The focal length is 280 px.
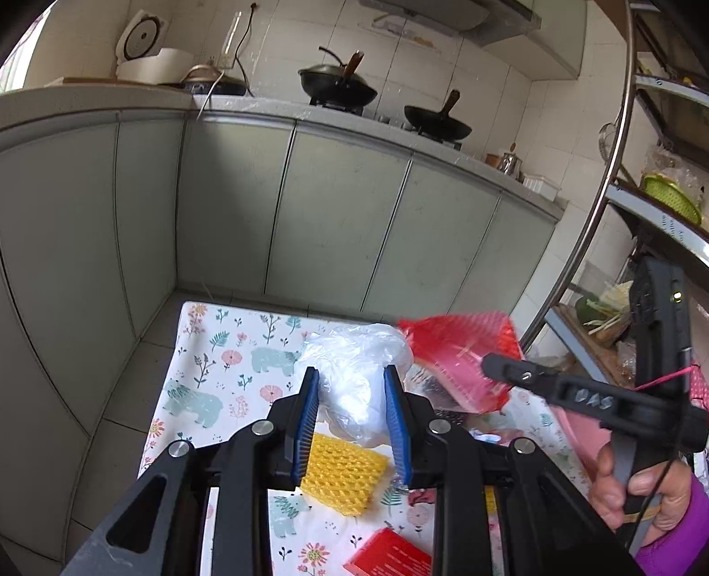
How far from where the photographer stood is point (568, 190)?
968 millimetres

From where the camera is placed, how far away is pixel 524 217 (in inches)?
39.53

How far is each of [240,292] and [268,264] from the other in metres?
0.17

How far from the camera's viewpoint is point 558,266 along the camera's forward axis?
1.01 m

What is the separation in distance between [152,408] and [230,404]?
58.9cm

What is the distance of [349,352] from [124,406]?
2.602 feet

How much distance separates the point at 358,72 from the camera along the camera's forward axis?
3.612 feet

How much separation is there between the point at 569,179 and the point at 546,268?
0.45 m

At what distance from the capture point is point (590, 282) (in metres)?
0.53

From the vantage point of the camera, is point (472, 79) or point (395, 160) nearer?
point (395, 160)

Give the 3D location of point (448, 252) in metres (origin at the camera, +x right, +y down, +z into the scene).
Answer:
(0.371, -0.141, 1.065)

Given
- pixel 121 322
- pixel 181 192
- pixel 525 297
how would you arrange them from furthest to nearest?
pixel 525 297 → pixel 181 192 → pixel 121 322

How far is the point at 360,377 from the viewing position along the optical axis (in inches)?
4.60

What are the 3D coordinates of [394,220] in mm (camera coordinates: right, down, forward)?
(140, -239, 972)

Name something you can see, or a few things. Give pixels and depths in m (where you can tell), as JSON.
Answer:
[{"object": "flower-and-bear tablecloth", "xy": [236, 355], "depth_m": 0.280}, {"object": "crumpled clear plastic bag", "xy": [349, 373]}, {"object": "yellow foam net", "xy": [343, 469]}, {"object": "red packet", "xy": [390, 557]}, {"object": "table stand grey-green cabinet doors", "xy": [336, 208], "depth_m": 0.927}]

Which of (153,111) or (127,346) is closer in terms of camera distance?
(153,111)

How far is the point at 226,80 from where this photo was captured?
2.389 ft

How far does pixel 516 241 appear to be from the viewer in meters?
1.06
